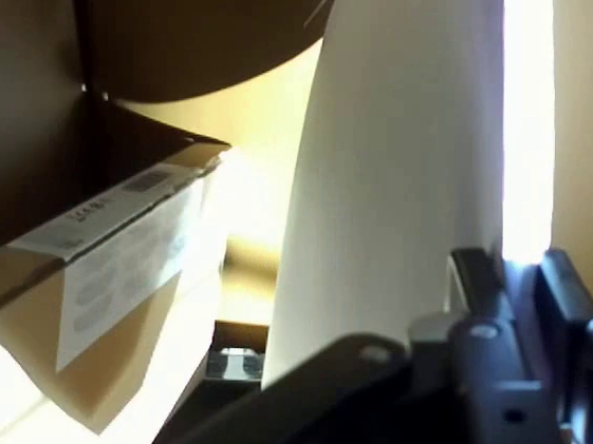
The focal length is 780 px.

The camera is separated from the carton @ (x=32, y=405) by 0.311 meters.
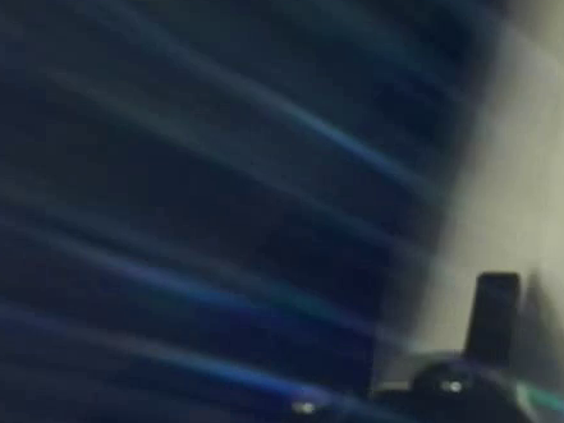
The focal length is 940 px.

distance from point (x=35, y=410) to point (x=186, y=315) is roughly 0.046 meters
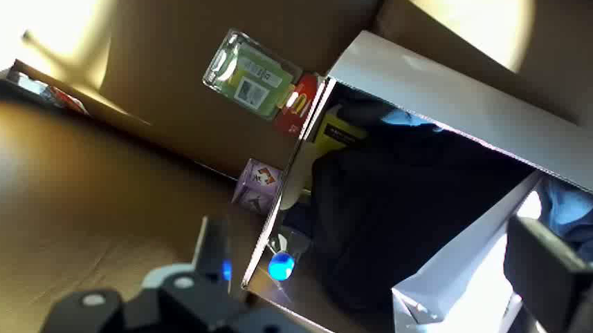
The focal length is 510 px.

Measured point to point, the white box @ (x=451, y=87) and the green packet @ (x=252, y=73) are 0.284 meters apart.
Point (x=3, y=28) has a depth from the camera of 0.749 meters.
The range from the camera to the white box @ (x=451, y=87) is 0.663 meters.
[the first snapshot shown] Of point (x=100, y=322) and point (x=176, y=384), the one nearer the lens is point (x=100, y=322).
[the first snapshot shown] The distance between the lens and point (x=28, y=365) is 0.297 meters.
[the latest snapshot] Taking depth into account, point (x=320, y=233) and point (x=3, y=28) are 0.560 meters apart.
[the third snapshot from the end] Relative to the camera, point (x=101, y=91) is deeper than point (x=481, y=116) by 0.310 meters.
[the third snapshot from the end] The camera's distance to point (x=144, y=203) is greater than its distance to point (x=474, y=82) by 0.199 meters.
